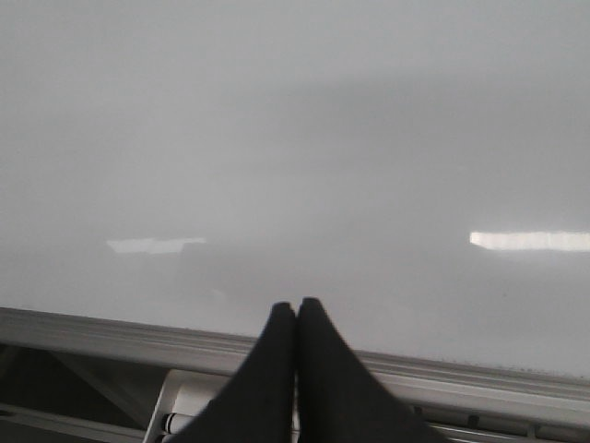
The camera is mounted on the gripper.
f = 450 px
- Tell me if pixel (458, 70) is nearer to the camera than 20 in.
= Yes
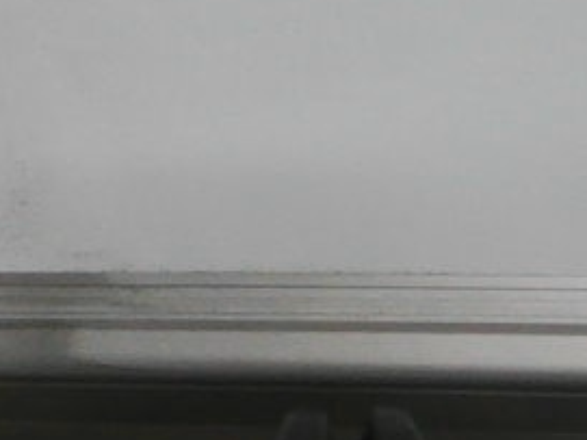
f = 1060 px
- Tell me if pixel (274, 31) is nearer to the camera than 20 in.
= Yes
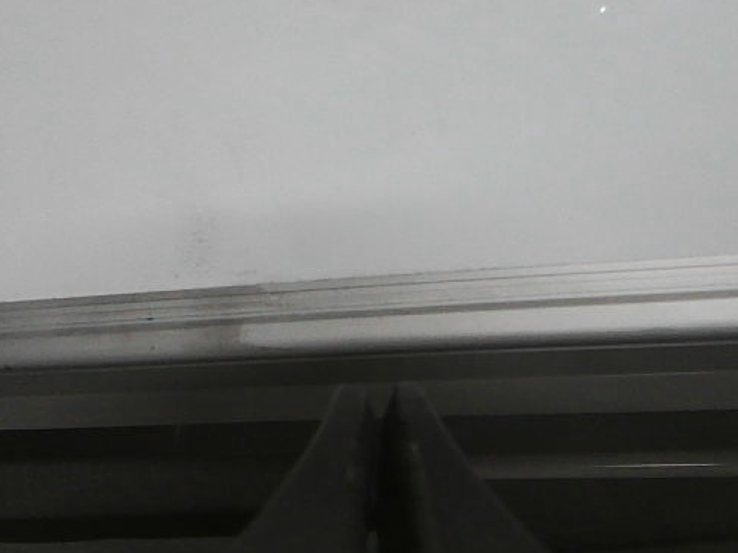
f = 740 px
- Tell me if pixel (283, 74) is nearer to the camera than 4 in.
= No
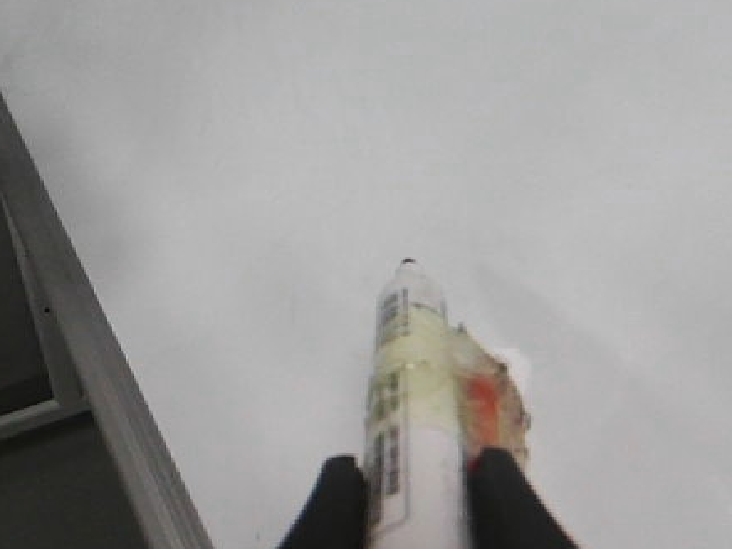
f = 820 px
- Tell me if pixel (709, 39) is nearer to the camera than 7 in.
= No
